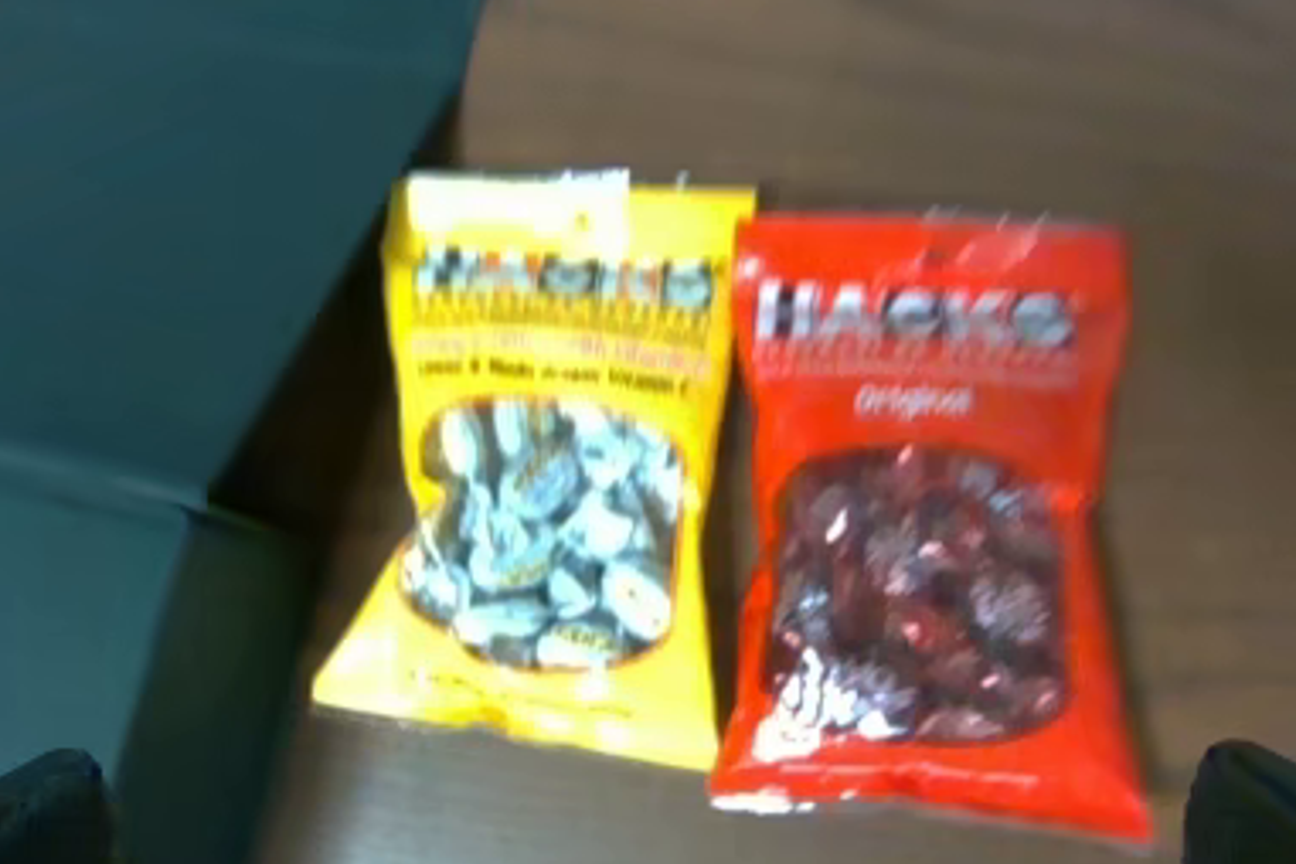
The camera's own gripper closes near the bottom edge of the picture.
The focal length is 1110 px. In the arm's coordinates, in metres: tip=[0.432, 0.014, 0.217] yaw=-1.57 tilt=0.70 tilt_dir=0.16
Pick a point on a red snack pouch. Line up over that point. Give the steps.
Red snack pouch: pixel (926, 328)
Spot straight below the gripper: (736, 760)
Error right in the image ≈ 0.055 m
Error up in the image ≈ 0.118 m
Image right, in the arm's axes = (cos(yaw), sin(yaw)) = (cos(-1.57), sin(-1.57)) = (0.001, -1.000)
Image up, in the arm's axes = (-sin(yaw), cos(yaw)) = (1.000, 0.001)
Move = error right · image right + error up · image up = 0.055 · (0.001, -1.000) + 0.118 · (1.000, 0.001) = (0.118, -0.055) m
Goal = tip + move = (0.432, 0.014) + (0.118, -0.055) = (0.550, -0.041) m
Length of the move = √(0.118² + (-0.055)²) = 0.130 m
Lined up to begin with (within 0.02 m)? 0.130 ≥ 0.02, so no
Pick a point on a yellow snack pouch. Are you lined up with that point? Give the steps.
Yellow snack pouch: pixel (532, 627)
Spot straight below the gripper: (736, 760)
Error right in the image ≈ -0.055 m
Error up in the image ≈ 0.035 m
Image right, in the arm's axes = (cos(yaw), sin(yaw)) = (cos(-1.57), sin(-1.57)) = (0.001, -1.000)
Image up, in the arm's axes = (-sin(yaw), cos(yaw)) = (1.000, 0.001)
Move = error right · image right + error up · image up = -0.055 · (0.001, -1.000) + 0.035 · (1.000, 0.001) = (0.035, 0.055) m
Goal = tip + move = (0.432, 0.014) + (0.035, 0.055) = (0.467, 0.069) m
Length of the move = √(0.035² + 0.055²) = 0.065 m
Lined up (within 0.02 m)? 0.065 ≥ 0.02, so no
